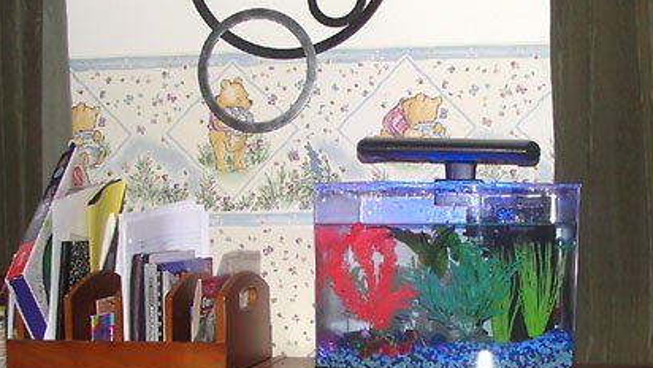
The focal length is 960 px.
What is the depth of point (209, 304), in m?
1.630
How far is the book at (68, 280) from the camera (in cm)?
164.9
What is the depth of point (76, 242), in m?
1.647
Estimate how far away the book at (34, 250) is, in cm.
163.6
